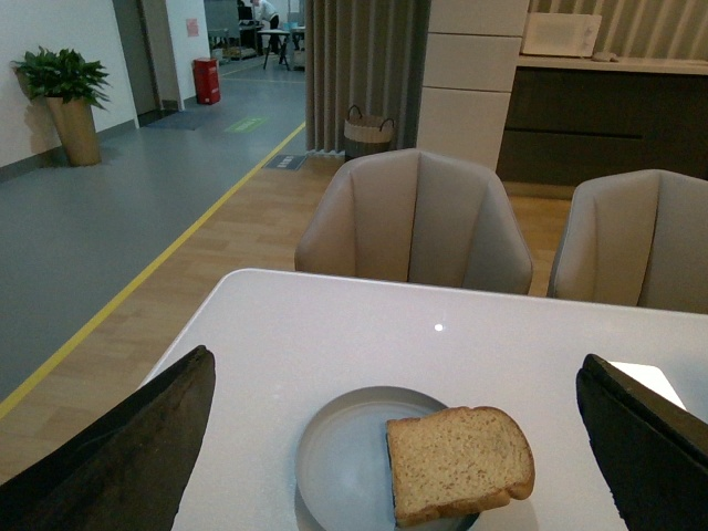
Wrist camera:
<question>How far and in which direction is the bread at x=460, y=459 from the gripper's fingertips? Give it as x, y, z in m using camera axes x right, y forward, z up.</question>
<answer>0.095, 0.321, -0.160</answer>
